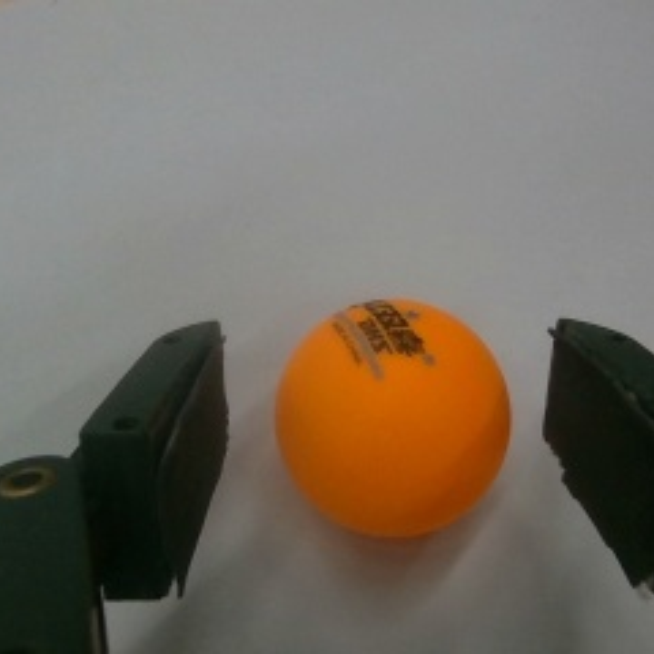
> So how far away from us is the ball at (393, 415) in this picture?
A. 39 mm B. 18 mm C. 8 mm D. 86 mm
D. 86 mm
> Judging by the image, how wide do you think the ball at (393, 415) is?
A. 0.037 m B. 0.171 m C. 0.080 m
A. 0.037 m
